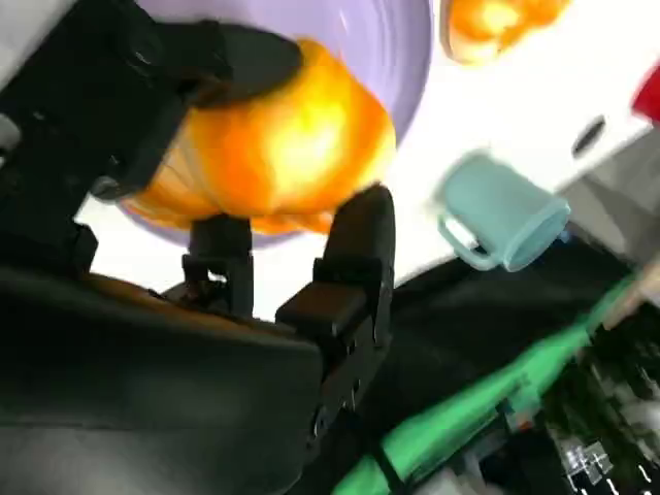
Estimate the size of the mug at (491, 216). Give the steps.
Real span ≈ 12.6 cm
Edges: (440, 186), (546, 249)
Span in the image = √((546 - 440)² + (249 - 186)²) = 123 px
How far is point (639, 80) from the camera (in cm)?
51.7
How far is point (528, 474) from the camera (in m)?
2.76
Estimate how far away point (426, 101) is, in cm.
31.1
